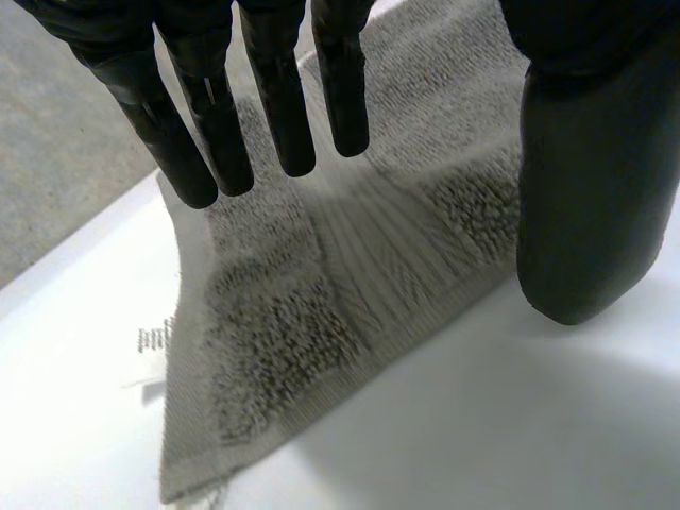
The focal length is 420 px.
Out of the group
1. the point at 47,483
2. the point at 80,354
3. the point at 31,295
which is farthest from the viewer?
the point at 31,295

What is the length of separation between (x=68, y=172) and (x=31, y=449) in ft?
1.131

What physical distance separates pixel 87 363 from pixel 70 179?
291 millimetres

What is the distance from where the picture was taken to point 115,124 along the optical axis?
518 millimetres

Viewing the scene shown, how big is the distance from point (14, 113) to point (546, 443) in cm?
58.4

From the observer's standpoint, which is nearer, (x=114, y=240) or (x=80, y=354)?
(x=80, y=354)

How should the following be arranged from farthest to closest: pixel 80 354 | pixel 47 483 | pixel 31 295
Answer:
pixel 31 295 → pixel 80 354 → pixel 47 483

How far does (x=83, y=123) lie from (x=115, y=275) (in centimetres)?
23.3

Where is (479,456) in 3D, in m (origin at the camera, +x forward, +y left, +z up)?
(0.166, -0.056, -0.079)

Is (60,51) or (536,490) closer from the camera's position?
(536,490)

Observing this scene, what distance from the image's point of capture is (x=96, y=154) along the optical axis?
1.683 feet

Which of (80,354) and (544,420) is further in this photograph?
(80,354)

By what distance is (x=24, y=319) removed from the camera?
394mm

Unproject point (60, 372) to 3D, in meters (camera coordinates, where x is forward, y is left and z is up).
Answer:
(0.321, 0.219, -0.089)

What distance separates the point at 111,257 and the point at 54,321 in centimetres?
7.7

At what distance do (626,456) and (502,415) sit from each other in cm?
4.3

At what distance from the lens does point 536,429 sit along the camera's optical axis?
0.538 ft

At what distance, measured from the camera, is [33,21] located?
1.489 feet

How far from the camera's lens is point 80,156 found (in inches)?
19.84

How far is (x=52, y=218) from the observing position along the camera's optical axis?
501 mm

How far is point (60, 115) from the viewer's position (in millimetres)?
484

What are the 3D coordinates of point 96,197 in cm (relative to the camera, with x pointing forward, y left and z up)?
(52.2, 30.9, 7.8)

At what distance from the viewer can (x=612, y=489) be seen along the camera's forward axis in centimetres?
14.4
